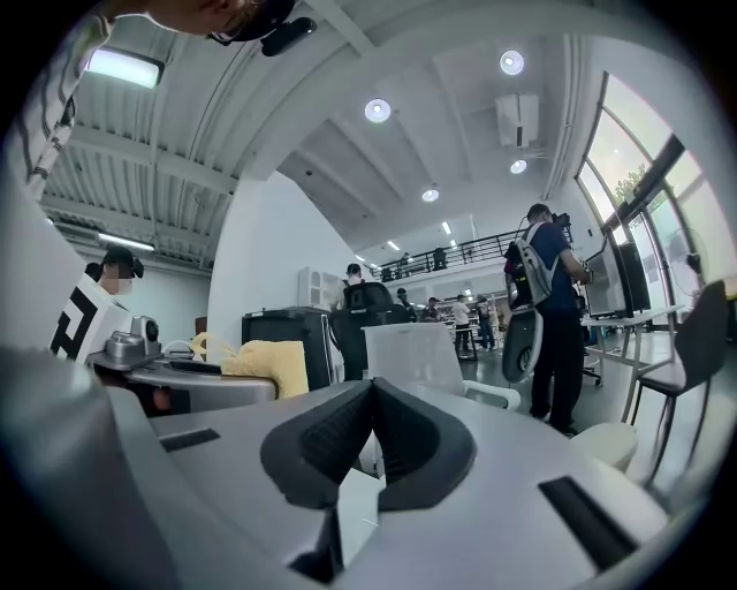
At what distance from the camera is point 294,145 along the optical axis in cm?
114.3

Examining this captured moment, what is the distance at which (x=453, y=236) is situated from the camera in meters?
6.443

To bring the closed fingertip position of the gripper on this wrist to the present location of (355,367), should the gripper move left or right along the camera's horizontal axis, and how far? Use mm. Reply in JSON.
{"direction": "left", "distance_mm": 80}

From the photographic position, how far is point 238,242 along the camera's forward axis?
123.0 cm

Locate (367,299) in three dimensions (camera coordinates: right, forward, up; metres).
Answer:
(-0.007, 1.003, -0.031)

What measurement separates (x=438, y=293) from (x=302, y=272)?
15.441ft

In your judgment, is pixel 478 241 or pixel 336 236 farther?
pixel 478 241

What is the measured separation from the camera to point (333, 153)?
433.4cm

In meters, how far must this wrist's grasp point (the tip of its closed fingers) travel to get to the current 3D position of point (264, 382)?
0.071

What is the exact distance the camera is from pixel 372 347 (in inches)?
31.80

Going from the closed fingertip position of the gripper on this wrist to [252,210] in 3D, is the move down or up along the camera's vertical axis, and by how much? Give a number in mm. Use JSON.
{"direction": "up", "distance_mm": 820}

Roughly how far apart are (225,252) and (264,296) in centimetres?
109.6

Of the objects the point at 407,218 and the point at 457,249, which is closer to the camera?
the point at 457,249

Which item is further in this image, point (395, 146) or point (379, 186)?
point (379, 186)

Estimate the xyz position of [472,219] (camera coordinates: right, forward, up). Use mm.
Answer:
(3547, 5204, 2541)

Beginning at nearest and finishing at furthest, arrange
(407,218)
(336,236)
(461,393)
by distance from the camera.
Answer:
(461,393)
(336,236)
(407,218)

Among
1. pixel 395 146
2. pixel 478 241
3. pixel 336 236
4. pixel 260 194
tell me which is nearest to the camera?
pixel 260 194

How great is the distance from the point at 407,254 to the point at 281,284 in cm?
596.1

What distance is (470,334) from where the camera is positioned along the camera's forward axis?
4381 millimetres

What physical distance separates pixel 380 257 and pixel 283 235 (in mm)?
5713

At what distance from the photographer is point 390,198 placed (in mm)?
6218

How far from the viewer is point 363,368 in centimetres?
100.3

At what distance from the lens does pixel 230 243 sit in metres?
1.173

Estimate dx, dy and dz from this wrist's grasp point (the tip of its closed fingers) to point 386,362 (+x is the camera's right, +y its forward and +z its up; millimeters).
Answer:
(87, 675, -269)

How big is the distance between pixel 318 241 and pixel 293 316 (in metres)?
2.410

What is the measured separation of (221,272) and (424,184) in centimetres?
663.4

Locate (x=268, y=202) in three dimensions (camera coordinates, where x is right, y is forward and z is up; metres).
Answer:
(-1.574, 2.337, 1.437)
